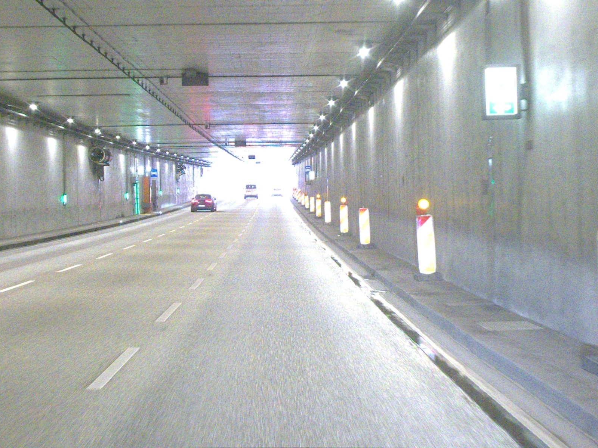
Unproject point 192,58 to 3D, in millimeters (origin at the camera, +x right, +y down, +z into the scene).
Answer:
(-2696, -4184, 32448)

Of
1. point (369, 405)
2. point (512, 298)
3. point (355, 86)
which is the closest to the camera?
point (369, 405)

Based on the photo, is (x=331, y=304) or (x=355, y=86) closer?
(x=331, y=304)

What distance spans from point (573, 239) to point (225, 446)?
254 inches

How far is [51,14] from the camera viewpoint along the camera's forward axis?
79.7ft

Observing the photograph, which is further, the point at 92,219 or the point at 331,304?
the point at 92,219

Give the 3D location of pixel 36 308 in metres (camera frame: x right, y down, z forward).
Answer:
(-3.81, 1.21, 18.54)

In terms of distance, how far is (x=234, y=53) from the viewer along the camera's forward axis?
31.7m

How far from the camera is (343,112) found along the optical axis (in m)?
54.8

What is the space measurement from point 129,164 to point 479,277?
198 feet

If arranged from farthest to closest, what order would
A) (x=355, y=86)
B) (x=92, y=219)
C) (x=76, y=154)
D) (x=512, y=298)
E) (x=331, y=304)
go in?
(x=92, y=219) > (x=76, y=154) > (x=355, y=86) > (x=331, y=304) > (x=512, y=298)

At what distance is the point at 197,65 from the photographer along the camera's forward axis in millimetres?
34082

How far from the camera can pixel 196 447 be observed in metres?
8.20

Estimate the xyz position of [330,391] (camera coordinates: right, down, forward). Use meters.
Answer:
(0.26, 1.37, 10.61)

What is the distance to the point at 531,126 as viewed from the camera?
614 inches

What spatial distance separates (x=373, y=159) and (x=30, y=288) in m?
21.8

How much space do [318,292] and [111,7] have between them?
6.50 metres

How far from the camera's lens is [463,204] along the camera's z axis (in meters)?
21.5

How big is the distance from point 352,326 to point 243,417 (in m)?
7.26

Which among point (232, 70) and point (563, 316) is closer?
point (563, 316)

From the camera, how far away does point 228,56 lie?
32.0m

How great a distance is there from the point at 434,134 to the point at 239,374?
575 inches

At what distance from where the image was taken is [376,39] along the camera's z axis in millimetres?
28830
